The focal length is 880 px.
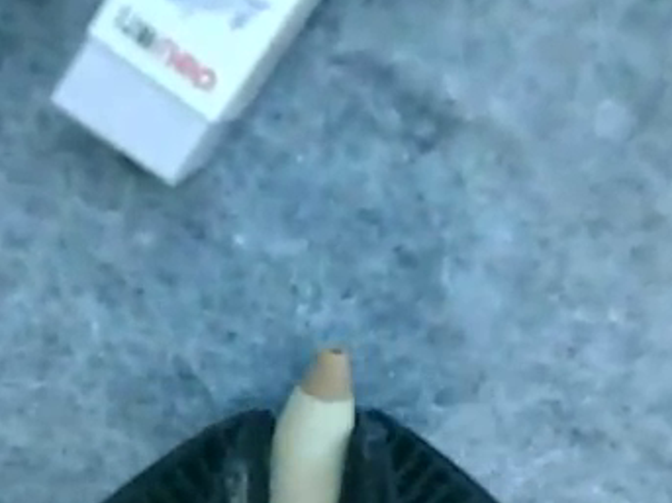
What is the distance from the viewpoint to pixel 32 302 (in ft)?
0.374

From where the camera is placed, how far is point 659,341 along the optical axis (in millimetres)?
111

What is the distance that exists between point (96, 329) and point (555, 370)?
59mm

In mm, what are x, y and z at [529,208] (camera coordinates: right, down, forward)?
(24, -5, 107)

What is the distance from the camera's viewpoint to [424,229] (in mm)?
108

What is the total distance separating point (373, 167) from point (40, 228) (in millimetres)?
42

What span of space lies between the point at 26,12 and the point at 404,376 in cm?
6.3

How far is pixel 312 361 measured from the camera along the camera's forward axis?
0.114 meters

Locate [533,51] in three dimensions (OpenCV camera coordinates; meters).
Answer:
(0.023, -0.023, 0.102)

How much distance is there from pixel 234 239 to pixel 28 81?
3.0cm

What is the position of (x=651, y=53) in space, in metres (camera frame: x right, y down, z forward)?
(0.036, -0.023, 0.101)

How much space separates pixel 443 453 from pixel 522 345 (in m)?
0.018

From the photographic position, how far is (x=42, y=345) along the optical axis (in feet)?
0.379

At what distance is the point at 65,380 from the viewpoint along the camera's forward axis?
117 millimetres

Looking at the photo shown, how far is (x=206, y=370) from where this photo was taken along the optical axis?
11.5cm

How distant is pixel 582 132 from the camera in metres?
0.104

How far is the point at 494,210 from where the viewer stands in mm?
107
